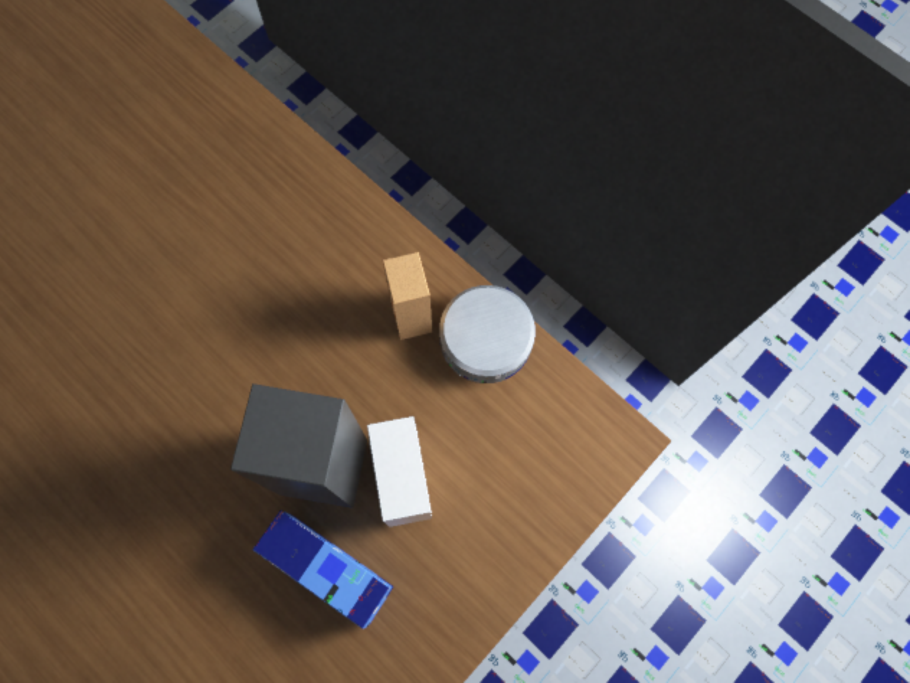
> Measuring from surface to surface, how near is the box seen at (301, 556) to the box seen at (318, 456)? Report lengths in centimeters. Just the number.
1.4
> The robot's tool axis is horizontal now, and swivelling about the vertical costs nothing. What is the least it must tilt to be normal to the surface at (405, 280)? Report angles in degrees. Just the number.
90
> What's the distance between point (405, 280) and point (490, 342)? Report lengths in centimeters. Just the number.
10.2
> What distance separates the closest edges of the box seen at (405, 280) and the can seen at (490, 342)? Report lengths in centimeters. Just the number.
0.8
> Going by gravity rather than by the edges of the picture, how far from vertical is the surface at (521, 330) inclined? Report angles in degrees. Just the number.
90
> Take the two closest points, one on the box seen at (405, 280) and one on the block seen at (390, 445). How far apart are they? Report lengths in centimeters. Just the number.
8.7
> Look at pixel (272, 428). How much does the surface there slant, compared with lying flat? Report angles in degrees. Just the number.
0
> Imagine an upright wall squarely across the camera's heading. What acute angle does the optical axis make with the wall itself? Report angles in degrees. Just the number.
17
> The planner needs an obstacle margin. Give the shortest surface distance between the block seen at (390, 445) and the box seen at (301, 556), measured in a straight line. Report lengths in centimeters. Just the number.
3.8
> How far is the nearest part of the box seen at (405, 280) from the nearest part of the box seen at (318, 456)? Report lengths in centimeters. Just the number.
9.7
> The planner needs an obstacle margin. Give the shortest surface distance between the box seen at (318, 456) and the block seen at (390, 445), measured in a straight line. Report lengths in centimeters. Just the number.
0.7
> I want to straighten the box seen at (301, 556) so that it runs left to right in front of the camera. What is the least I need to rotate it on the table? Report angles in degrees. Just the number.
33
